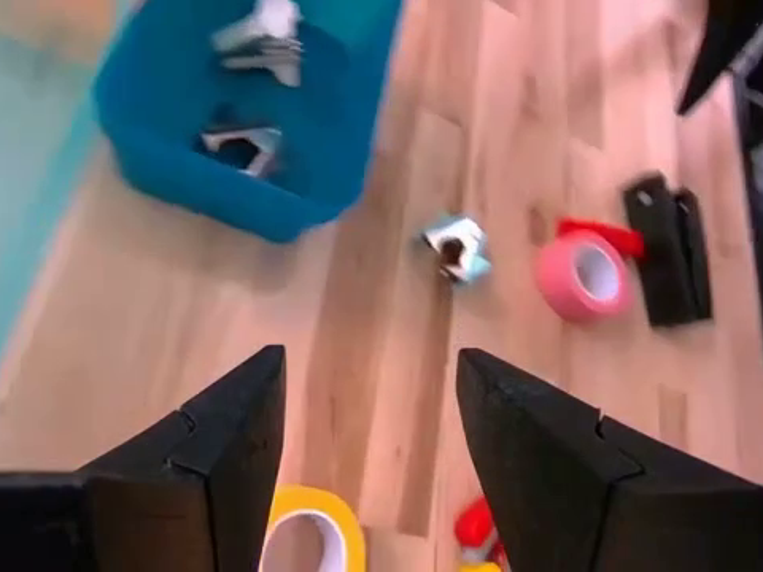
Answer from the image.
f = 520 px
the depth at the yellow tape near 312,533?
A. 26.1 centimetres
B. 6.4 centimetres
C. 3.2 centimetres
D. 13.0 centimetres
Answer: A.
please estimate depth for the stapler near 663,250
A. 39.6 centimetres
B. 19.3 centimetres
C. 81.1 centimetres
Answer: A.
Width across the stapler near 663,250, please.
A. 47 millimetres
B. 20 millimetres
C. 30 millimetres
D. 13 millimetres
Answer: A.
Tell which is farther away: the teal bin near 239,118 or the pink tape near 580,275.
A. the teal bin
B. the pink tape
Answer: B.
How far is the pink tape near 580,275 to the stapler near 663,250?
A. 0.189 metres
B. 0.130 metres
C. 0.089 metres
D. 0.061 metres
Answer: C.
